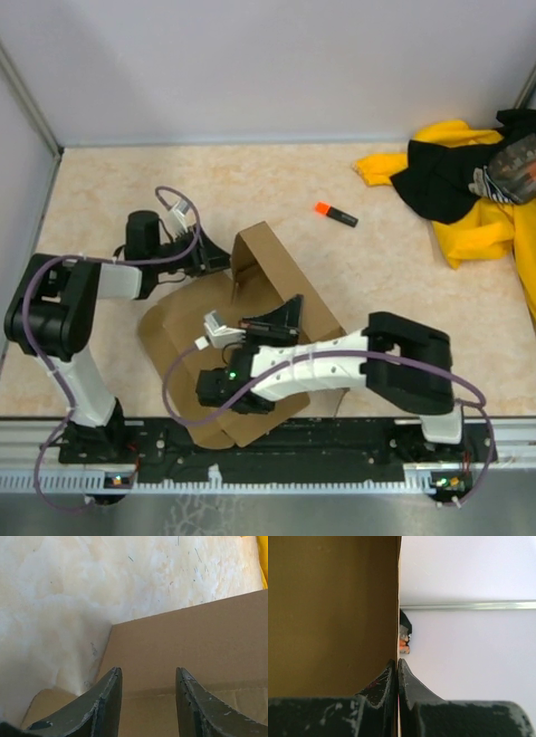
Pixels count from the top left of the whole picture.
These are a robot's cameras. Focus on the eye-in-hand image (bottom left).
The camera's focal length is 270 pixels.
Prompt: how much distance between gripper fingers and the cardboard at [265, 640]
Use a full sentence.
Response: Right now, the cardboard at [265, 640] is 0.064 m from the gripper tips.

